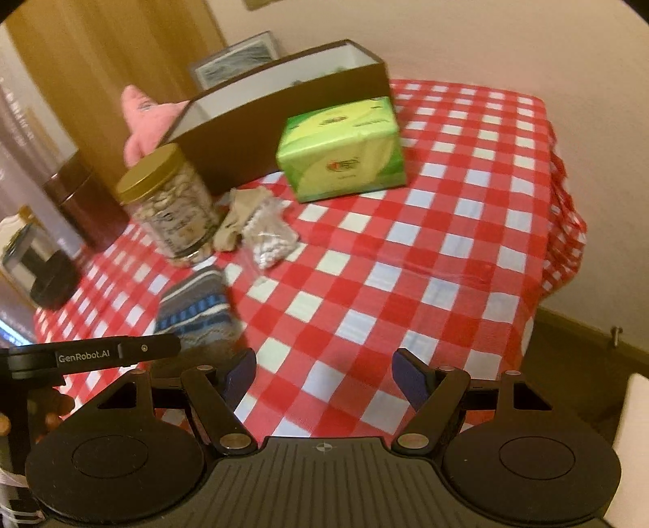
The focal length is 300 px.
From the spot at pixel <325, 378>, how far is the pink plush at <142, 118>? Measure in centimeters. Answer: ~63.7 cm
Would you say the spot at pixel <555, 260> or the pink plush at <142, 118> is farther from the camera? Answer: The spot at pixel <555, 260>
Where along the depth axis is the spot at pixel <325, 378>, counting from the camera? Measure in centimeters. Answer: ~23.4 cm
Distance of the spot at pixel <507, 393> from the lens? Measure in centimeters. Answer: ~7.1 cm
